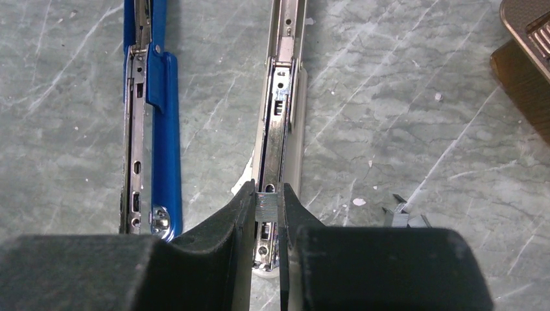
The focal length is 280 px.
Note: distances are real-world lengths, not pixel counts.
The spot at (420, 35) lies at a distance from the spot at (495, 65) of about 5.4 centimetres.
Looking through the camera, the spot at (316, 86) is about 21.2 centimetres away.
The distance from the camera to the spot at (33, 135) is 23.6 centimetres.
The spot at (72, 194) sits 22.6 centimetres from the camera.
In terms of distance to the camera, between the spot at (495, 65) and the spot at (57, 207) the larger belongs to the spot at (57, 207).
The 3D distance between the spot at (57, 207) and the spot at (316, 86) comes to 22.9 centimetres.
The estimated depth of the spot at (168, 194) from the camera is 20.8 centimetres.
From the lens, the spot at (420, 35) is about 20.8 centimetres away.
